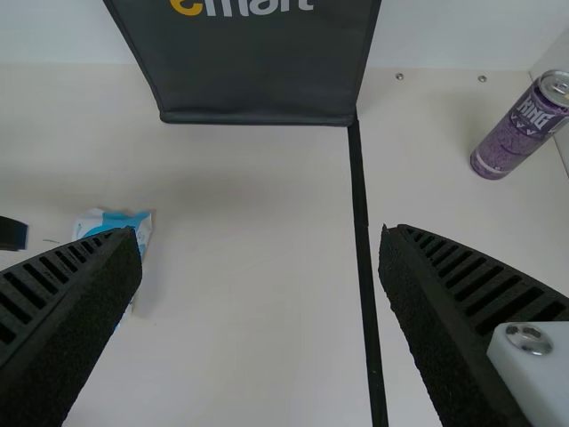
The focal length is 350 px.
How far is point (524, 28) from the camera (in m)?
0.532
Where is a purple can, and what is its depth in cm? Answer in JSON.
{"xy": [520, 129], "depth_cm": 40.8}
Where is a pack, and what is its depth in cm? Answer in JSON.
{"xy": [110, 221], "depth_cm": 45.1}
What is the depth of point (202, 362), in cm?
39.4
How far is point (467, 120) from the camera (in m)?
0.550
